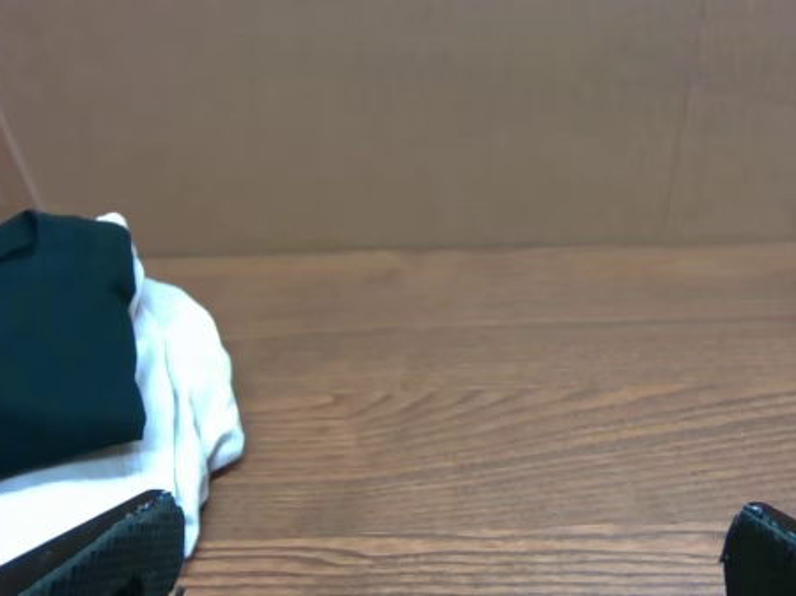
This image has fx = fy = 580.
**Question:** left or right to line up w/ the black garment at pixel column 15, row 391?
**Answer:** Left

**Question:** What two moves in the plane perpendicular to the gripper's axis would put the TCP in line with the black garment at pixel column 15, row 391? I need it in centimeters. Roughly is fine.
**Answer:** Left by 19 centimeters; down by 6 centimeters

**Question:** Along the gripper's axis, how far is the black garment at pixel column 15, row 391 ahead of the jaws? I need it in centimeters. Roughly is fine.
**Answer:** 14 centimeters

